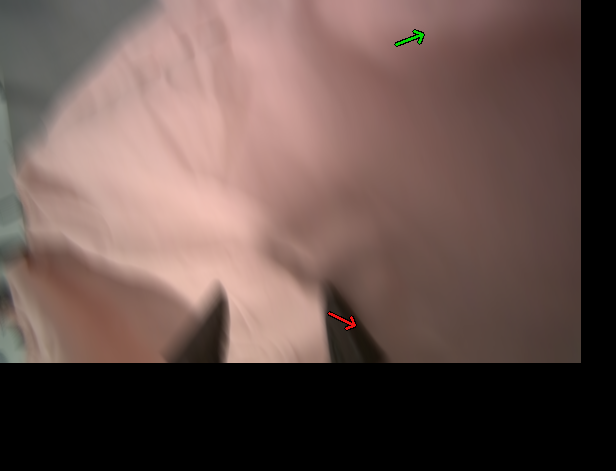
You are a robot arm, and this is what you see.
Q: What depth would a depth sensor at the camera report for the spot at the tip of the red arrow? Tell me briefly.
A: Roughly 70 mm.
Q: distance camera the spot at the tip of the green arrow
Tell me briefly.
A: 66 mm from the camera.
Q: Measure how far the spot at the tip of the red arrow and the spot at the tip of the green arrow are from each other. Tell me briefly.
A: Just about 94 mm.
